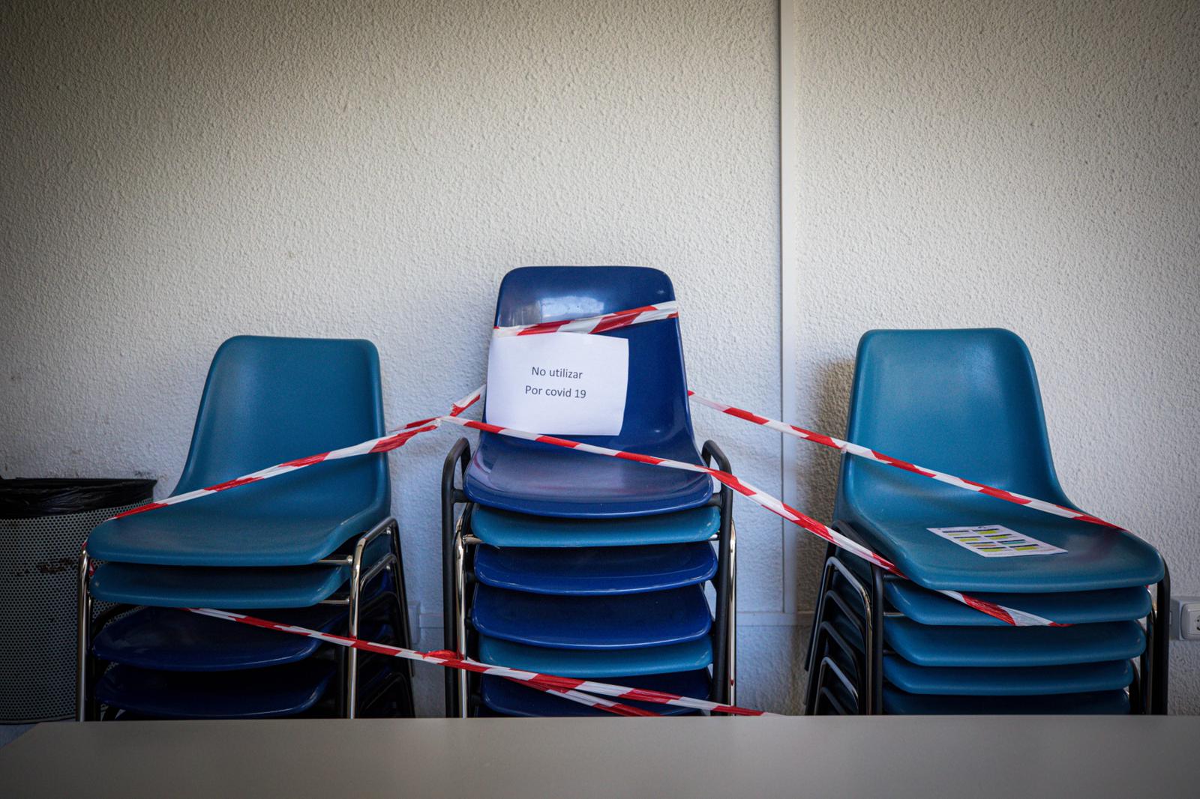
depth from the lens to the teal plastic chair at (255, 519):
165 centimeters
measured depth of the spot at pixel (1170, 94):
192 centimeters
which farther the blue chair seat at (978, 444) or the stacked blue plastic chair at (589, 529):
the blue chair seat
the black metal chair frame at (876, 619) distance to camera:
143 centimeters
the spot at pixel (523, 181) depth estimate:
196 centimeters
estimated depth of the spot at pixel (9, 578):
178 centimeters
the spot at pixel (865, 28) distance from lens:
191 centimeters
